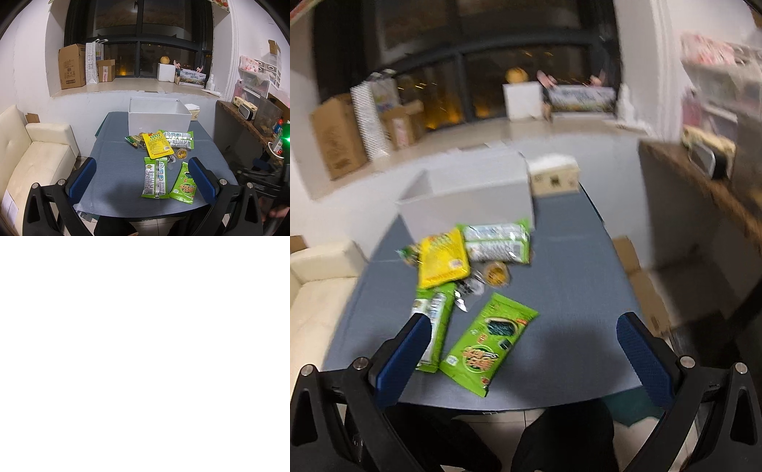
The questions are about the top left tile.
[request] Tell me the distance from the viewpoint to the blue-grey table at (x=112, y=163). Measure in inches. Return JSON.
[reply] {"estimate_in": 14.8}
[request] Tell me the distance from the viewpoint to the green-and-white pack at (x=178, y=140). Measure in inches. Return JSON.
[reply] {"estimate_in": 17.2}
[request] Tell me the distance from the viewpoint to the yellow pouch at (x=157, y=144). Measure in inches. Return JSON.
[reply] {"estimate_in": 15.8}
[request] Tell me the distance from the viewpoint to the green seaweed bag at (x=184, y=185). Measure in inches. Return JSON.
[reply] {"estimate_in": 11.6}
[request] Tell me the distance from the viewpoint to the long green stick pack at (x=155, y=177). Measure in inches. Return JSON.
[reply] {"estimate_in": 12.4}
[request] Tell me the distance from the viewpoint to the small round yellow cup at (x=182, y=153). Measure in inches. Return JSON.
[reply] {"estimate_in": 15.8}
